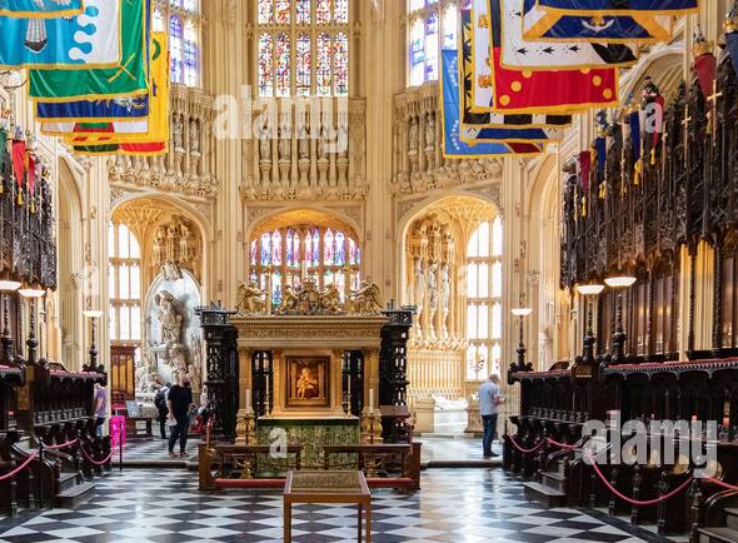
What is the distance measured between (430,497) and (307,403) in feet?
13.2

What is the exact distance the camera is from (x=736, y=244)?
1527cm

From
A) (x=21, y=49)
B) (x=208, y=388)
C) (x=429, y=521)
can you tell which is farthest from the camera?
(x=208, y=388)

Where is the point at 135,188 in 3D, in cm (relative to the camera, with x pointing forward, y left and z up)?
(3400, 719, 255)

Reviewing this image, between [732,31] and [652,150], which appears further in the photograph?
[652,150]

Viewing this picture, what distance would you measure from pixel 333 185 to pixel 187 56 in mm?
6485

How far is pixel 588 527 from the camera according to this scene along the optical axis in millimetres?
13016

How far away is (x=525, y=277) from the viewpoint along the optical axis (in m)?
30.8

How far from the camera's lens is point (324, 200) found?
3709 cm

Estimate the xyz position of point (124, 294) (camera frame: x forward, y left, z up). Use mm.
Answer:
(37101, 8171, -772)

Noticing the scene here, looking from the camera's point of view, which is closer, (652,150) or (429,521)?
(429,521)

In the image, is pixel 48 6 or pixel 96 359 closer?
pixel 48 6

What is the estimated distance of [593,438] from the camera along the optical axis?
48.9ft

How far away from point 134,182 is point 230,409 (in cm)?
1525

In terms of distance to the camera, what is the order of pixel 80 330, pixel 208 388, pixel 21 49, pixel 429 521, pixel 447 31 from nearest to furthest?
pixel 429 521 < pixel 21 49 < pixel 208 388 < pixel 80 330 < pixel 447 31

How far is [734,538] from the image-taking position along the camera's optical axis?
9530mm

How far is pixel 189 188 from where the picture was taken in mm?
35649

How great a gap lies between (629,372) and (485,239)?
891 inches

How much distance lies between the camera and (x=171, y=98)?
35.0 m

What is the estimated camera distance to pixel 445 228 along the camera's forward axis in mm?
37106

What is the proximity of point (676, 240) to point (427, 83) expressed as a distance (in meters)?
20.3

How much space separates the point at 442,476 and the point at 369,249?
17.9 meters

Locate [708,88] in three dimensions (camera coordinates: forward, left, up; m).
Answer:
(15.85, -4.70, 2.56)
